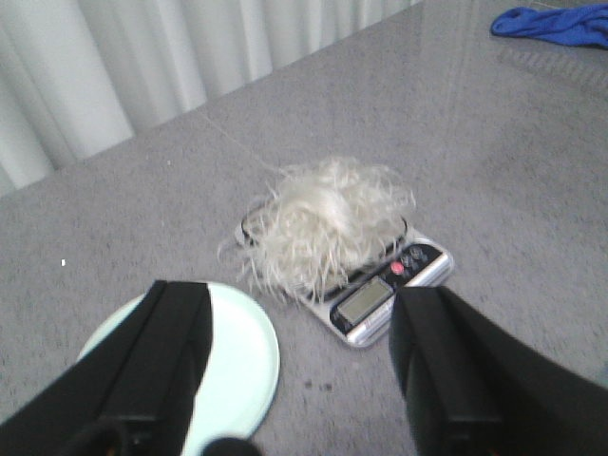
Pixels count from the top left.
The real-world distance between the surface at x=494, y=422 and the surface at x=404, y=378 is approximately 1 inch.
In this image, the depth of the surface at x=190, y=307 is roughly 4 inches.
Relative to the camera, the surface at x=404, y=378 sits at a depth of 4 inches.
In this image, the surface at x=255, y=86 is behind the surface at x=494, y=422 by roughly 28 inches.
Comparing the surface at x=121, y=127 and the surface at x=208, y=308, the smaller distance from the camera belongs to the surface at x=208, y=308.
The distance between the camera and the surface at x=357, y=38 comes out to 35 inches.
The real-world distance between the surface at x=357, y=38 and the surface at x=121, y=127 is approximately 18 inches.
